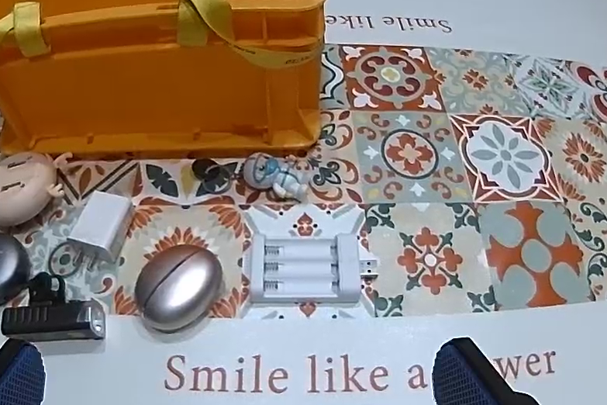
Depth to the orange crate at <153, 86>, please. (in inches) about 13.7in
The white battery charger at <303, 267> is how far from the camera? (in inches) about 13.0in
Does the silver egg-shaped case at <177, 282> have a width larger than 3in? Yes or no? no
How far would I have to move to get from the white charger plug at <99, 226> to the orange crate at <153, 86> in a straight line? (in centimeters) about 11.1cm
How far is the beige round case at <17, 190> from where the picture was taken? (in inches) about 13.7in
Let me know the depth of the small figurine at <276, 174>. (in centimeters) about 36.0cm
